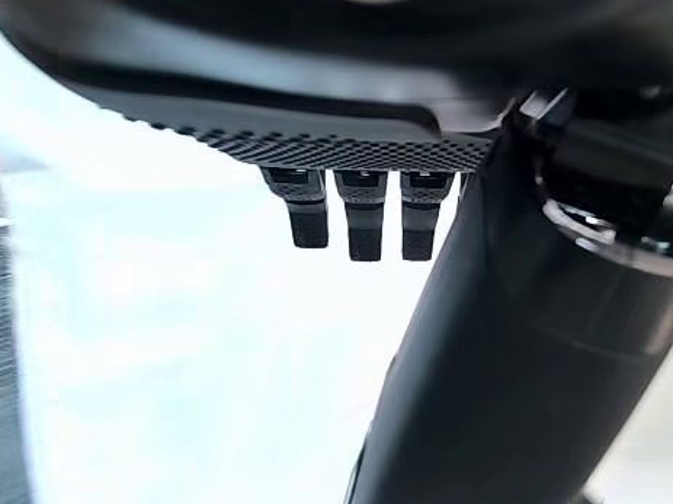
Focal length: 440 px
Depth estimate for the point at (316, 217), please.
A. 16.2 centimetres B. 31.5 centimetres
A

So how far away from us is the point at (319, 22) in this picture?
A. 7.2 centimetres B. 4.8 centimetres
B

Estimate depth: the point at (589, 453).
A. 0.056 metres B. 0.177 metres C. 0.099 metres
A

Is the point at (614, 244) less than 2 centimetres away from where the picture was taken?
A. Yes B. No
B

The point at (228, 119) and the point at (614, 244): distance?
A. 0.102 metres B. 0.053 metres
B

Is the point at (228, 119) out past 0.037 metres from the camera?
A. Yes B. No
A

